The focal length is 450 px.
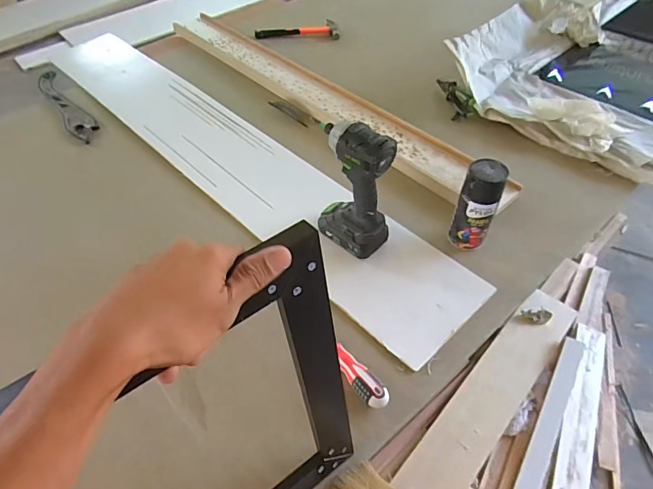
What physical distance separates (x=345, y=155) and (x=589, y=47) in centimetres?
99.0

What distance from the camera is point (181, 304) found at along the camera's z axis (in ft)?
0.89

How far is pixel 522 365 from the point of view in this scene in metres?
1.43

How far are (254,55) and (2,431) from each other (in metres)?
1.18

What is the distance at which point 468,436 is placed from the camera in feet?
4.30

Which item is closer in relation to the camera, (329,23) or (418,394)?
(418,394)

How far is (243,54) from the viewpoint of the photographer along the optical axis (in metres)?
1.22

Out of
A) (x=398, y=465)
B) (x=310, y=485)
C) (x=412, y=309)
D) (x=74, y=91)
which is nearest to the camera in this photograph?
(x=310, y=485)

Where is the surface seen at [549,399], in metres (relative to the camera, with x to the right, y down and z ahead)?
(0.661, 0.462, 1.377)

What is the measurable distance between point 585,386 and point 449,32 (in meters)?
1.17

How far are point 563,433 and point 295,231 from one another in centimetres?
129.9

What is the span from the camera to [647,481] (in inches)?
50.67

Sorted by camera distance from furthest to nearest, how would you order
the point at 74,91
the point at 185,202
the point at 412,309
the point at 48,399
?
the point at 74,91, the point at 185,202, the point at 412,309, the point at 48,399

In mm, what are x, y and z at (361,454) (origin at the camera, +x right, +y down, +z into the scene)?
(46, 279, 601)

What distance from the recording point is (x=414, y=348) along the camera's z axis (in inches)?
27.51

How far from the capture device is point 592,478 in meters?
1.28

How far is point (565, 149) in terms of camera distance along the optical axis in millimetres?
986

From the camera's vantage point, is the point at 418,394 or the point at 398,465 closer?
the point at 418,394

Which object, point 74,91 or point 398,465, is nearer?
point 74,91

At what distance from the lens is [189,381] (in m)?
0.64

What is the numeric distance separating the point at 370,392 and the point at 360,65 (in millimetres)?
955

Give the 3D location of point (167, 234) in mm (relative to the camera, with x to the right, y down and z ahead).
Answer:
(-300, -19, 831)

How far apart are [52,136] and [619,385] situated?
173.2 cm
